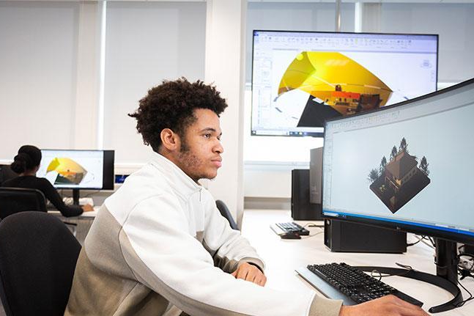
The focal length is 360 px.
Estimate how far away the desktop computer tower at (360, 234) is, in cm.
142.7
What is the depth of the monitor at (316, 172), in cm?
218.0
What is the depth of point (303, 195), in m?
2.402
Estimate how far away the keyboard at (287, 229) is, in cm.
186.1
